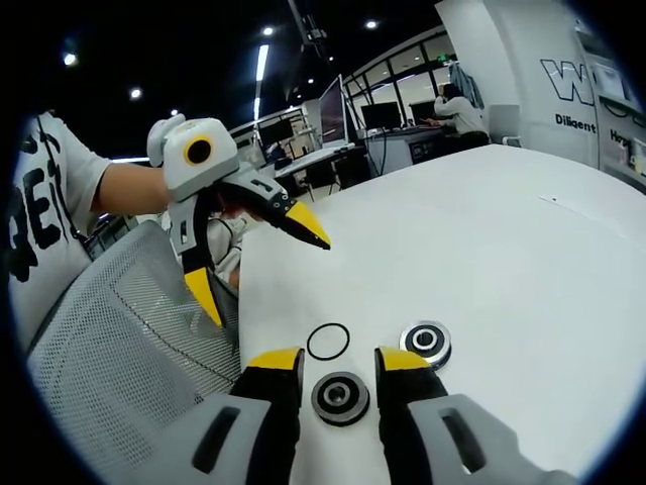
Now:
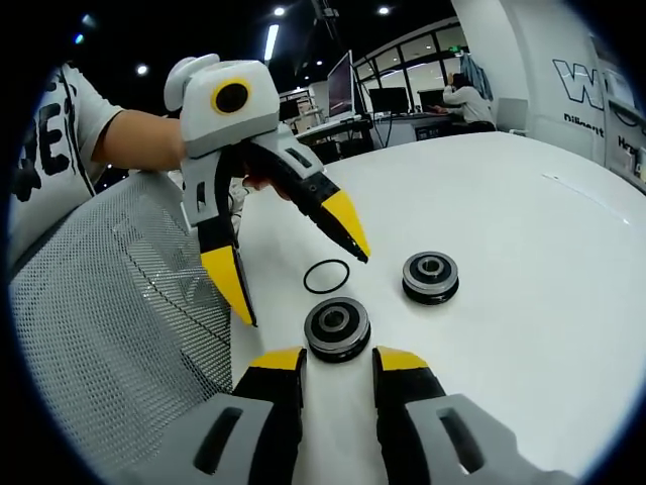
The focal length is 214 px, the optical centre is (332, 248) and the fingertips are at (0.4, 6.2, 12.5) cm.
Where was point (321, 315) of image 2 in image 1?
[326, 390]
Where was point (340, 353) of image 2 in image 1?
[345, 421]
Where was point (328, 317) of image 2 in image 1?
[332, 392]
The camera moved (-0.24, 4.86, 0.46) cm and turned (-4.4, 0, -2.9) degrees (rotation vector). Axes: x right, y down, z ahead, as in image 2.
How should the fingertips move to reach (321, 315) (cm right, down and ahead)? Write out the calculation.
Same point in image 1: (326, 390)
Lens distortion: too large to triangulate
Estimated depth ~ 13.5 cm
Right of the camera ~ -0.7 cm
Down from the camera ~ 4.4 cm
From the fingertips = (right, down, depth) - fingertips = (-0.7, 4.4, 13.5) - (0.4, 6.2, 12.5) = (-1.1, -1.8, 1.0) cm
If I closed now, would that point be between the fingertips? maybe
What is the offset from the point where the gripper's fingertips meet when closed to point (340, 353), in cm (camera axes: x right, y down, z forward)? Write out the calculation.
Same point in image 1: (345, 421)
Lens distortion: too large to triangulate
Estimated depth ~ 11.6 cm
Right of the camera ~ 0.5 cm
Down from the camera ~ 6.2 cm
From the fingertips = (right, down, depth) - fingertips = (0.5, 6.2, 11.6) - (0.4, 6.2, 12.5) = (0.1, 0.0, -0.9) cm
If I closed now, would that point be between the fingertips? yes
